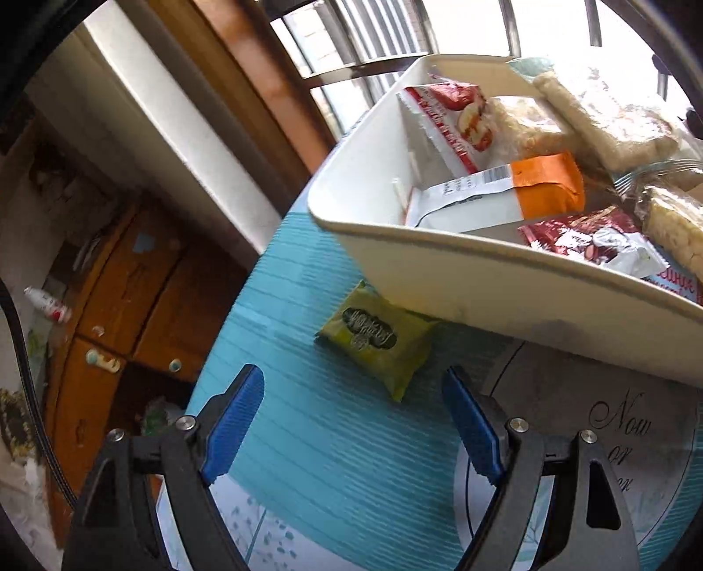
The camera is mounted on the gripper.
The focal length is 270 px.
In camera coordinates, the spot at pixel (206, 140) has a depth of 0.33 m.
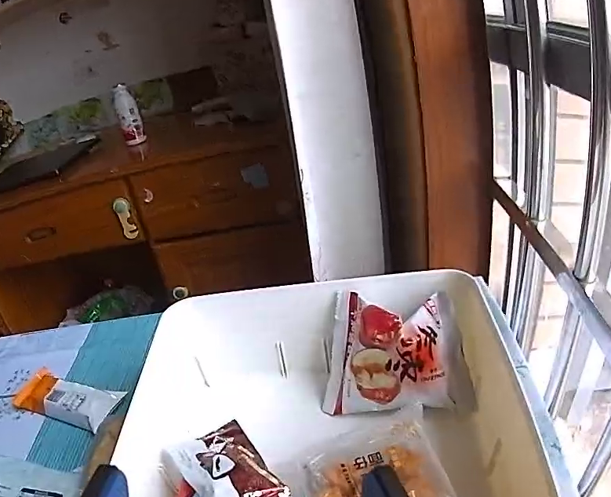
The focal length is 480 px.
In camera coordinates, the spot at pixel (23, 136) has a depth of 1.34 m.
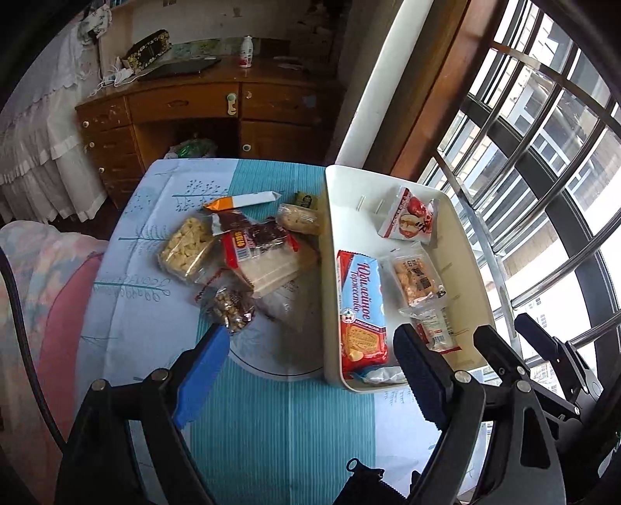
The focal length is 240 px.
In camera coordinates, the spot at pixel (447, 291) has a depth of 0.36 m.
